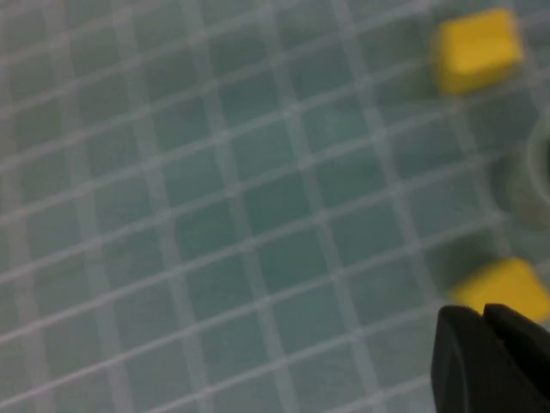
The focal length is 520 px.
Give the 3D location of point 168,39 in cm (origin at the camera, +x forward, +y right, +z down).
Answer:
(38.4, -7.9, -12.7)

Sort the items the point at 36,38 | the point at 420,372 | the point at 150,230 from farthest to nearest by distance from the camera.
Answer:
the point at 36,38 > the point at 150,230 > the point at 420,372

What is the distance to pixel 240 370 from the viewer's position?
32.7cm

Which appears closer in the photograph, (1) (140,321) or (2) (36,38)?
(1) (140,321)

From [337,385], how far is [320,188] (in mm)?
125

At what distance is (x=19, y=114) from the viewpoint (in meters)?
0.383

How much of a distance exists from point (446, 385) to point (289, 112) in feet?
0.907

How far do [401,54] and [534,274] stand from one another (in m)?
0.167

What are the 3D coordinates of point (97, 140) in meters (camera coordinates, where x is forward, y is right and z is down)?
(0.371, -0.127, -0.051)

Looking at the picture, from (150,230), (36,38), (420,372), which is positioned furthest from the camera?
(36,38)

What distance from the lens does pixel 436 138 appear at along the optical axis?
13.61 inches

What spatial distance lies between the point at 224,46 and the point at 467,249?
0.217m

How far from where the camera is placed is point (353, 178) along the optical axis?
0.346 metres

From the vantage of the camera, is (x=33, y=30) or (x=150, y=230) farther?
(x=33, y=30)

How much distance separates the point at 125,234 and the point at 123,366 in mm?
85

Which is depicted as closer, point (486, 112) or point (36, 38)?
point (486, 112)

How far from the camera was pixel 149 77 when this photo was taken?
0.379m

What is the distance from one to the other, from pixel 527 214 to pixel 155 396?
0.258 meters

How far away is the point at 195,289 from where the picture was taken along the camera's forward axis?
0.339m

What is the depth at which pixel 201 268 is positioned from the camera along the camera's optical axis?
0.342 meters

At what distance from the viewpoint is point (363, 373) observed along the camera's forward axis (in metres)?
0.321

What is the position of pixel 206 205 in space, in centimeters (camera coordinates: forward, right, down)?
(35.1, -4.7, -0.5)

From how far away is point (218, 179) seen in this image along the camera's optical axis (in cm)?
35.5
